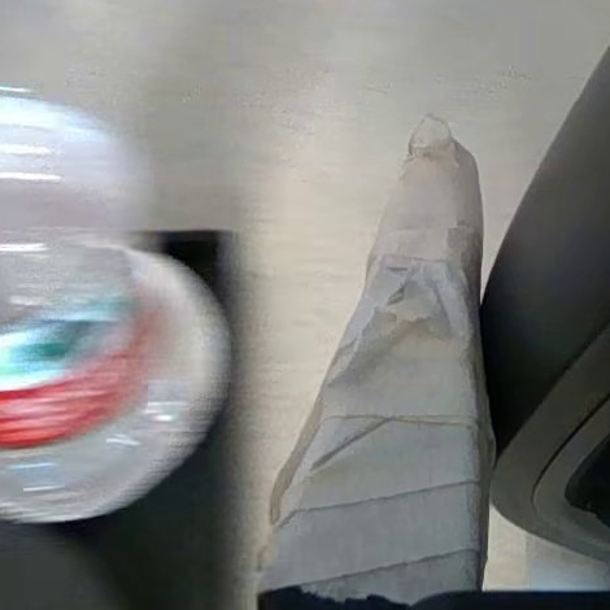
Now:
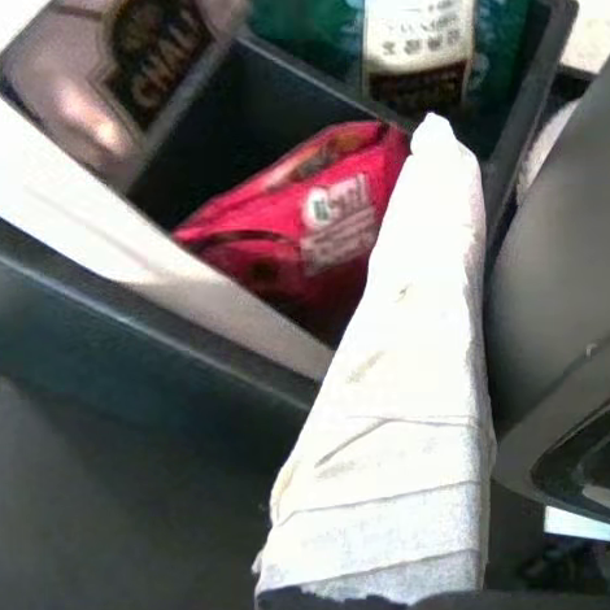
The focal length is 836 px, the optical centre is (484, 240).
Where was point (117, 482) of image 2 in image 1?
out of view
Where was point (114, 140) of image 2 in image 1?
out of view
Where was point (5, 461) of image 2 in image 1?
out of view
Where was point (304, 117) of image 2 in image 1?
out of view
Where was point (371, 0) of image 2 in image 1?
out of view
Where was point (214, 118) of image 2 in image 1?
out of view
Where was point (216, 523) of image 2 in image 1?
out of view
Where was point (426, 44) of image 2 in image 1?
out of view
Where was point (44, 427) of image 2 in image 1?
out of view
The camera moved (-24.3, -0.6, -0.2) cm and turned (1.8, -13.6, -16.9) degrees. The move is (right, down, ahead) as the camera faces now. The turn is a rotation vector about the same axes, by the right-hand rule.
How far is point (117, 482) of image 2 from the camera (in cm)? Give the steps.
Same point in image 1: out of view, so can't triangulate
Estimated depth ≈ 22.6 cm
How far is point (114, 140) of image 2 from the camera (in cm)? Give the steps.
Same point in image 1: out of view, so can't triangulate
Estimated depth ≈ 22.0 cm
